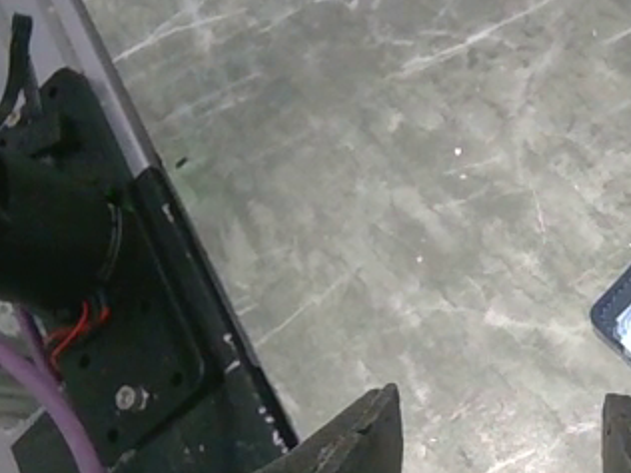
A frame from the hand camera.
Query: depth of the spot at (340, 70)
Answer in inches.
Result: The depth is 15.2 inches.
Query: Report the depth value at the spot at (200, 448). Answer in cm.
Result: Maybe 37.3 centimeters.
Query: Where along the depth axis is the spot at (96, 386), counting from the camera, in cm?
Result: Roughly 40.7 centimeters.
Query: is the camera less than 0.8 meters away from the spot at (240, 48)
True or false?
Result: true
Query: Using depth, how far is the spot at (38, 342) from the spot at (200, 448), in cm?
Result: About 10.6 centimeters apart.
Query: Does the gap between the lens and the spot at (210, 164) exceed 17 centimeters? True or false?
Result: true
